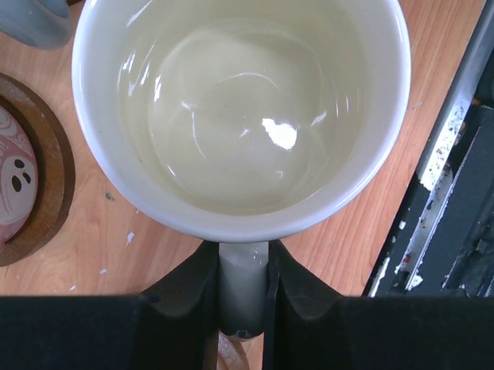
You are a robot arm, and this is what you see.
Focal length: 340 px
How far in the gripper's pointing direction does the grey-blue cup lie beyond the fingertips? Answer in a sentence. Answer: Along the gripper's pointing direction, the grey-blue cup lies ahead of the fingertips by 1.6 in.
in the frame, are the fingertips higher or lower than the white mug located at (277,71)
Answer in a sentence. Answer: In the frame, the fingertips appear lower than the white mug located at (277,71).
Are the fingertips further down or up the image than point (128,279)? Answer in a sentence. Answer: The fingertips are further up in the image.
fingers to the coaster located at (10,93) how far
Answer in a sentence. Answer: The distance from the fingertips to the coaster located at (10,93) is 5.6 in.
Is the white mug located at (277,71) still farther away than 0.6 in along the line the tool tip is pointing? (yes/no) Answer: yes
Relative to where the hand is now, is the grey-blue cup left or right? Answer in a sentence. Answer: To reach the grey-blue cup, the hand has to go left.
